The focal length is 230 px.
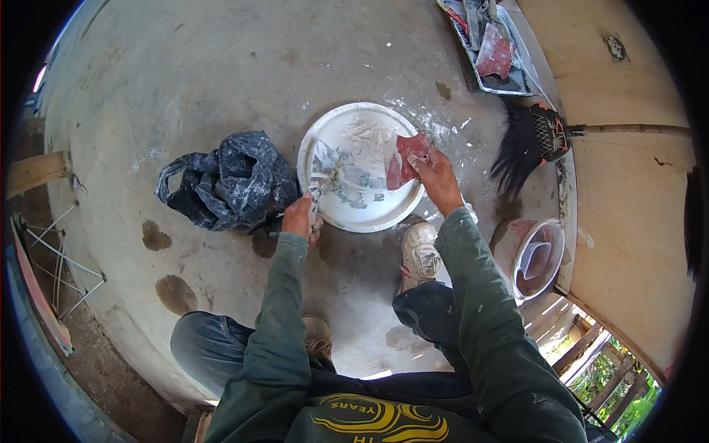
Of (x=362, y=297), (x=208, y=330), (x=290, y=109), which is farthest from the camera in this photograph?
(x=362, y=297)

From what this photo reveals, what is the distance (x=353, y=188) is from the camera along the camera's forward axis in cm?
52.2

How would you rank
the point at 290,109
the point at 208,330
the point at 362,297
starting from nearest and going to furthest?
the point at 208,330 < the point at 290,109 < the point at 362,297

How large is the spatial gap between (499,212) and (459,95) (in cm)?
35.6

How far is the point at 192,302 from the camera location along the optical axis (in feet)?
1.827

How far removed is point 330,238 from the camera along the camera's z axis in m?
0.548

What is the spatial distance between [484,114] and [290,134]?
0.516 metres

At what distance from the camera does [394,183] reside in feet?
1.496

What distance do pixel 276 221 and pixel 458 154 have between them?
476 millimetres

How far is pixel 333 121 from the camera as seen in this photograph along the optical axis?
47.7 cm

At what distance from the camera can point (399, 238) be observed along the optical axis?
0.566 m

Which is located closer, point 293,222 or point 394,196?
point 293,222

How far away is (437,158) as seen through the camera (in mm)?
376

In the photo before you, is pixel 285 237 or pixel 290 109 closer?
pixel 285 237

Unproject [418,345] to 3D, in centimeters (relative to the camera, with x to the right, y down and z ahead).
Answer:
(22.3, 41.8, 68.0)

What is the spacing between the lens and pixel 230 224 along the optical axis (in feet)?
1.320

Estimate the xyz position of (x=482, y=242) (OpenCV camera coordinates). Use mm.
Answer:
(205, 30, 322)

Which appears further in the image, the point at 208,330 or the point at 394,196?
the point at 394,196

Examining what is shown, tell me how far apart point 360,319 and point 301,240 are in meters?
0.358

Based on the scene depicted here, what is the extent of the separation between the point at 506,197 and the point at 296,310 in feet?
2.086

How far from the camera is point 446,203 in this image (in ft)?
1.162

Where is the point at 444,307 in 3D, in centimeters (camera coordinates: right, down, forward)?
(18.9, 17.3, 42.4)

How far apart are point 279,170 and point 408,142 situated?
0.868 ft
